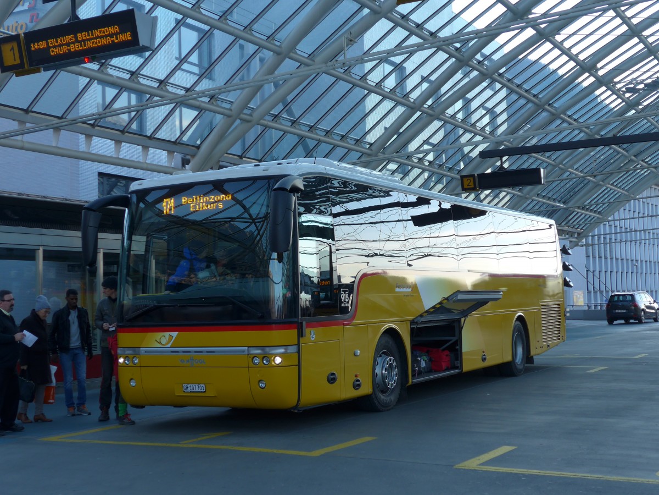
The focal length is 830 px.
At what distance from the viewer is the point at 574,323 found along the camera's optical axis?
46.4 metres

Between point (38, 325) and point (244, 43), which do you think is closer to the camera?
point (38, 325)

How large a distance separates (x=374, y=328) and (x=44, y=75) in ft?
40.3

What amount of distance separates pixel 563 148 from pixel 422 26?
27.2ft

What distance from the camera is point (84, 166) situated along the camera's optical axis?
30062mm

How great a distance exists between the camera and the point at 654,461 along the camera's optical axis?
734 cm

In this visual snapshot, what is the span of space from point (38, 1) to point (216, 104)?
5.97 metres

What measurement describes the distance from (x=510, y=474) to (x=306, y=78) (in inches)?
732

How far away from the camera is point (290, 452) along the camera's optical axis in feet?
26.4

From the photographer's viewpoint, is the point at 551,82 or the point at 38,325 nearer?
the point at 38,325

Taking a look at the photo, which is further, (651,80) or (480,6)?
(651,80)

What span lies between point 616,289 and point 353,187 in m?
65.8

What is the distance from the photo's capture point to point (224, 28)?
20.5 meters

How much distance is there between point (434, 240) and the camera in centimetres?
1288

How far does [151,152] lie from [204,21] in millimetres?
13216

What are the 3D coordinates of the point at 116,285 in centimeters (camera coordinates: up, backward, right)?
(-51, -1109, -284)

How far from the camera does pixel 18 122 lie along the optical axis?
20391 millimetres

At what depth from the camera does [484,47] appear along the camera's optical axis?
26.3 m

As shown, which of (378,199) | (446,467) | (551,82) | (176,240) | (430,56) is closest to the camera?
(446,467)

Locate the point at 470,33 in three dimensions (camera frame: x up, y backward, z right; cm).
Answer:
(369, -1437, 243)

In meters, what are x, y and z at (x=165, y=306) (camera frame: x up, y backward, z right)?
(-0.68, -9.59, -1.89)

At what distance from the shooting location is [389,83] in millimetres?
27250

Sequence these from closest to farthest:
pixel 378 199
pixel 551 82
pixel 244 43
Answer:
pixel 378 199
pixel 244 43
pixel 551 82
